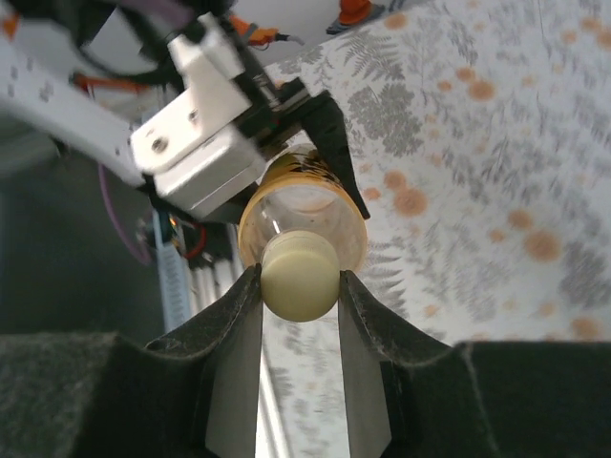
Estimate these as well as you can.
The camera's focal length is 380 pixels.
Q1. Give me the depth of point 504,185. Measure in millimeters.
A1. Roughly 514 mm from the viewpoint.

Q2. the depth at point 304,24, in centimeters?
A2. Its depth is about 72.8 cm.

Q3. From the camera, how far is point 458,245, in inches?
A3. Close to 19.5 in.

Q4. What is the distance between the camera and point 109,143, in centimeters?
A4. Point 109,143 sits about 42.5 cm away.

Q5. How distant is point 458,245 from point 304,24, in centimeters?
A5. Looks like 52.4 cm.

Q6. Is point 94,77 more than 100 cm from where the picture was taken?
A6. No

